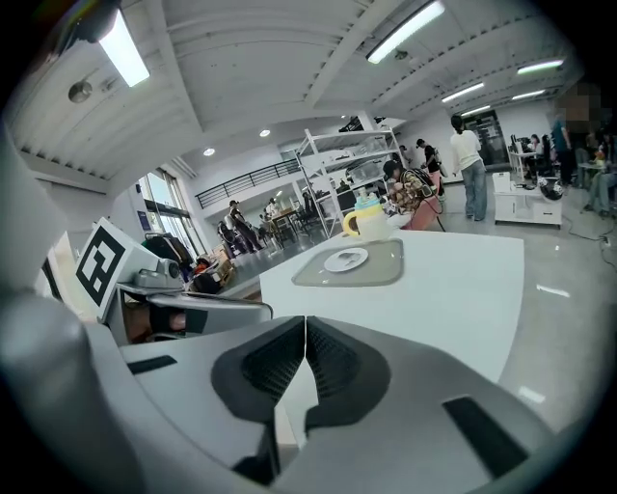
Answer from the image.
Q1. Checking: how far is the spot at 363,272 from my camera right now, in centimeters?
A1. 37.7 cm

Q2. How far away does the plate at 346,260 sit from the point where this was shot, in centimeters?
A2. 47.8 cm

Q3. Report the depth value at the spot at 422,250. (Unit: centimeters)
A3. 34.5 cm

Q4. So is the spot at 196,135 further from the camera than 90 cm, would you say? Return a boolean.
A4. True

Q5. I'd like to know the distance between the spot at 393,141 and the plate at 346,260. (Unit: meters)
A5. 3.231 m

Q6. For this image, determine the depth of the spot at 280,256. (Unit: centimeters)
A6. 286.6 cm

